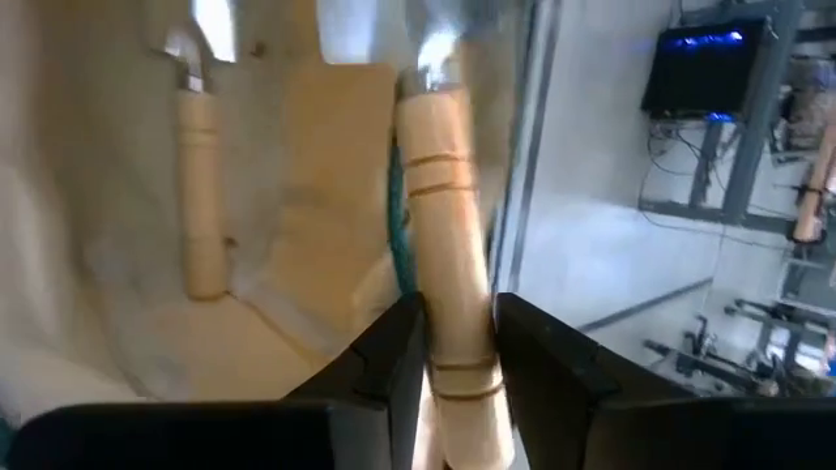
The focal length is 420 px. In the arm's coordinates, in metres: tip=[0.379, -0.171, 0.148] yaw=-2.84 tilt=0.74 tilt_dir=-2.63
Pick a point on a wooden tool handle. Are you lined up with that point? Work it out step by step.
Wooden tool handle: pixel (446, 248)
Going straight down, the gripper lands at: (257, 225)
Offset right in the image ≈ -0.010 m (measured in the arm's xy plane; from this camera angle, the point appears right of the landing spot)
Offset up in the image ≈ 0.018 m (measured in the arm's xy plane; from this camera angle, the point appears below the landing spot)
Image right, in the arm's axes = (cos(yaw), sin(yaw)) = (cos(-2.84), sin(-2.84)) = (-0.955, -0.297)
Image up, in the arm's axes = (-sin(yaw), cos(yaw)) = (0.297, -0.955)
Move = offset right · image right + offset up · image up = -0.010 · (-0.955, -0.297) + 0.018 · (0.297, -0.955) = (0.015, -0.014) m
New position = tip + move = (0.379, -0.171) + (0.015, -0.014) = (0.394, -0.185) m
Length of the move = √(0.015² + (-0.014)²) = 0.021 m
Lined up (within 0.02 m)? 0.021 ≥ 0.02, so no
